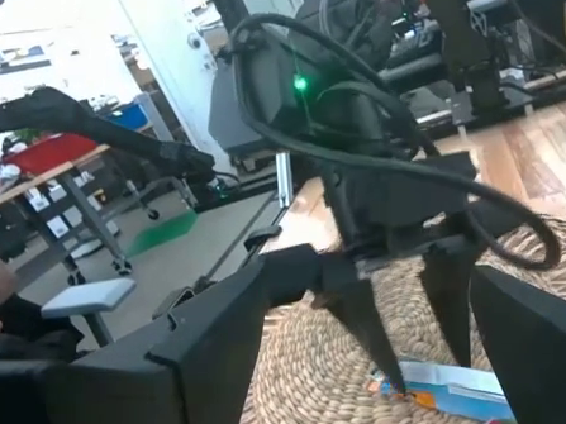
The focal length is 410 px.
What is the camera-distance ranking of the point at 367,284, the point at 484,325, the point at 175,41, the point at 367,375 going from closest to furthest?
the point at 484,325
the point at 367,284
the point at 367,375
the point at 175,41

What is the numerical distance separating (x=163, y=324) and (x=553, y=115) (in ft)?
2.24

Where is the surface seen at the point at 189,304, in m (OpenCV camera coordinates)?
(-0.017, 0.018, 0.080)

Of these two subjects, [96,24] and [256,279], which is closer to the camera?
[256,279]

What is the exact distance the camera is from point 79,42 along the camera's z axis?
3.66m

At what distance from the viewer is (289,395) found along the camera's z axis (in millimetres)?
320

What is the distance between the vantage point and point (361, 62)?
0.25 meters

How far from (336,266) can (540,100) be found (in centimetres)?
58.1

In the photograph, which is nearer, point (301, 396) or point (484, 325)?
point (484, 325)

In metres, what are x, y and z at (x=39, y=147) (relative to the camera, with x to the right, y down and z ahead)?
(-1.251, -0.336, 2.269)

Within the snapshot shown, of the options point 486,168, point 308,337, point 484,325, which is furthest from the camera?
point 486,168

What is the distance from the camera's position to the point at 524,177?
0.46 meters

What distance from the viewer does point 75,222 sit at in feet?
8.93

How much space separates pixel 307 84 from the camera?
0.773 feet

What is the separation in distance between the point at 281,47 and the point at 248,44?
2.1cm

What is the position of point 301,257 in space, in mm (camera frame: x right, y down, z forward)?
(12, 27, 242)

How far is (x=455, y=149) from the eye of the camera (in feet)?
2.05

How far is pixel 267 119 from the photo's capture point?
227 millimetres

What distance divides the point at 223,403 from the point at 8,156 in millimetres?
2496

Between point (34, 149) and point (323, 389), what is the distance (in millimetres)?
2375

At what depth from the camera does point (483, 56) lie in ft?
1.96

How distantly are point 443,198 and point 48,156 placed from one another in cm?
248.0

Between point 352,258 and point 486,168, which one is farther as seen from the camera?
point 486,168
